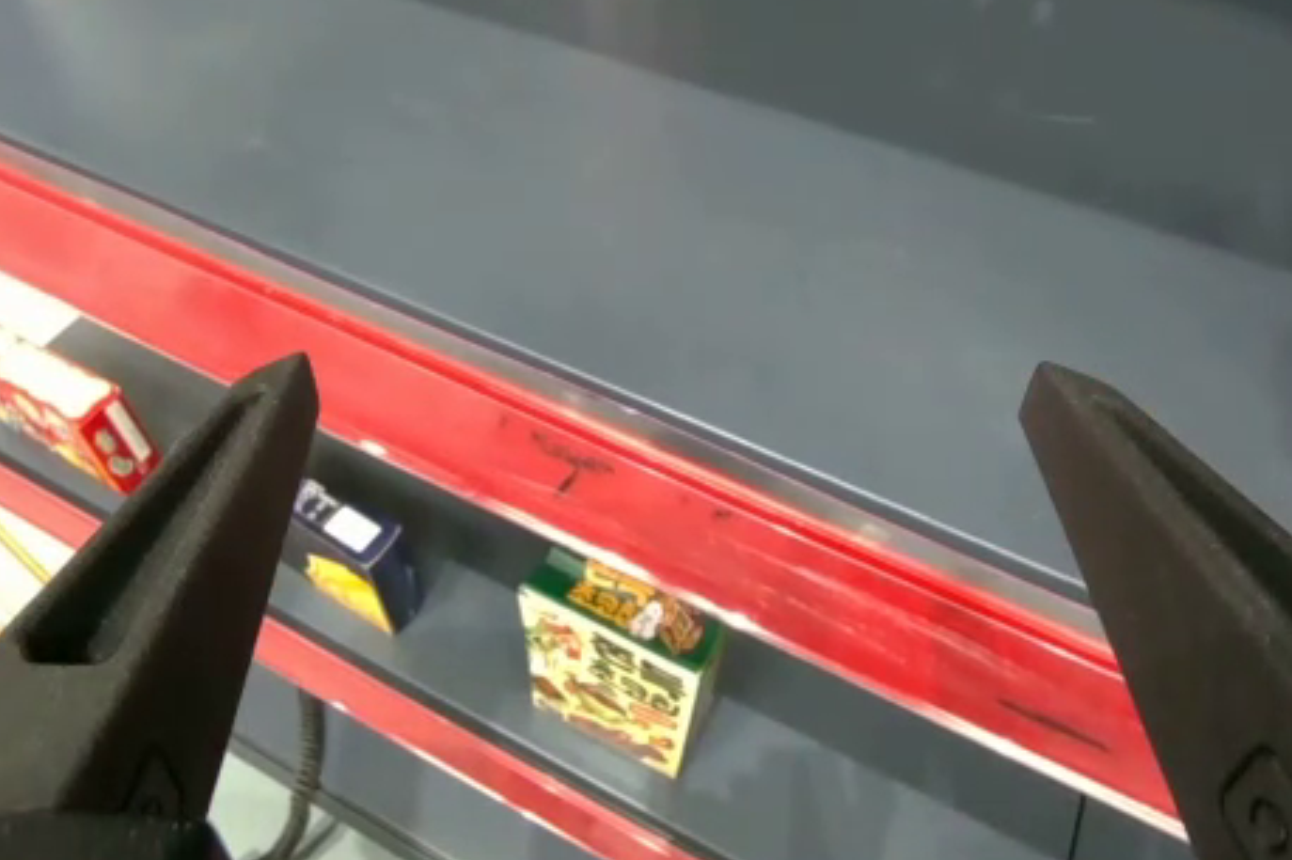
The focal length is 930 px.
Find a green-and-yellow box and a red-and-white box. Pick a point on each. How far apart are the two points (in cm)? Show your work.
Green-and-yellow box: pixel (622, 658), depth ~ 49.2 cm
Red-and-white box: pixel (52, 404), depth ~ 63.1 cm
Offset in the image plane ~ 41.5 cm
Depth offset = 63.1 - 49.2 = 13.9 cm
Distance = sqrt(offset in the image plane**2 + depth offset**2) = sqrt(41.5**2 + 13.9**2) = 43.8 cm
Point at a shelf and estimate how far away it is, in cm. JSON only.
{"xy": [842, 221], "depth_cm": 28.9}
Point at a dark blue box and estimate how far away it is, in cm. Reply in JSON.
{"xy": [356, 554], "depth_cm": 55.9}
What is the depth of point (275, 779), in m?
0.972
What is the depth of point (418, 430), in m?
0.271
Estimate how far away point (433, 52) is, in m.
0.338
